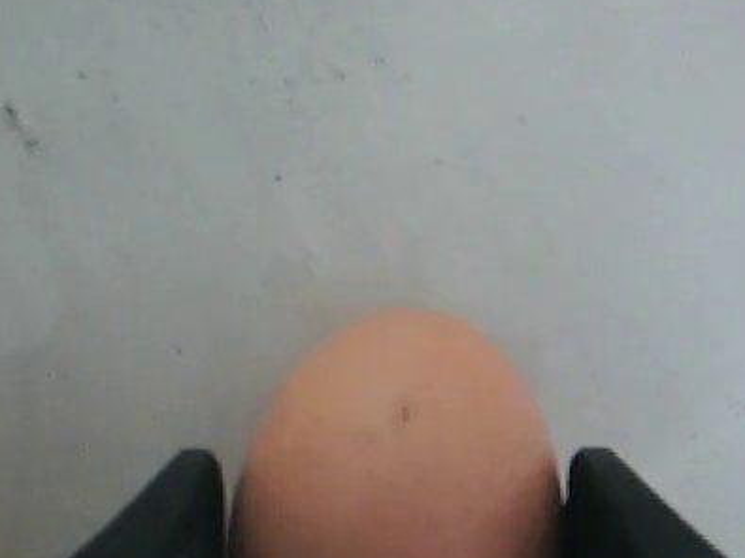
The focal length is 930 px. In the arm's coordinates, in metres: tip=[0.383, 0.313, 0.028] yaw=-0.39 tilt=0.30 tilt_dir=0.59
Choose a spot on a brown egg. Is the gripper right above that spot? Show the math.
Brown egg: pixel (391, 534)
Spot straight below the gripper: (399, 513)
Error right in the picture ≈ -0.003 m
Error up in the picture ≈ 0.003 m
Picture right, in the arm's axes = (cos(yaw), sin(yaw)) = (cos(-0.39), sin(-0.39)) = (0.925, -0.380)
Picture up, in the arm's axes = (-sin(yaw), cos(yaw)) = (0.380, 0.925)
Move = error right · picture right + error up · picture up = -0.003 · (0.925, -0.380) + 0.003 · (0.380, 0.925) = (-0.002, 0.004) m
New position = tip + move = (0.383, 0.313) + (-0.002, 0.004) = (0.381, 0.317) m
Distance to move = √((-0.002)² + 0.004²) = 0.004 m
Lined up (within 0.02 m)? 0.004 < 0.02, so yes
